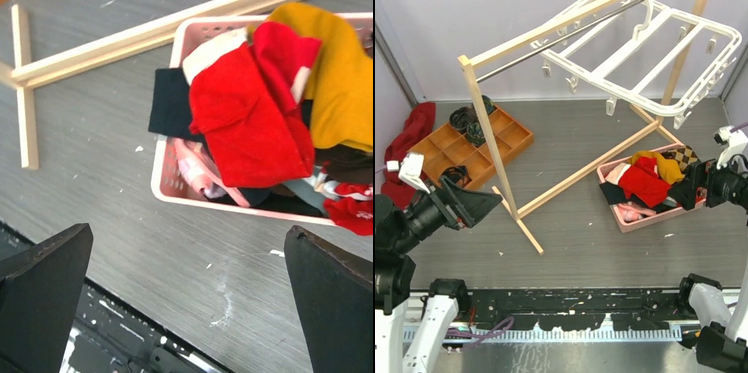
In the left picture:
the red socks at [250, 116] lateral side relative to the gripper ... right
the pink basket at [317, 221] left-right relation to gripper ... right
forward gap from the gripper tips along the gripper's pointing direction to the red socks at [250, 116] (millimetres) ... 151
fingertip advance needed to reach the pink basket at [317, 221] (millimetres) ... 97
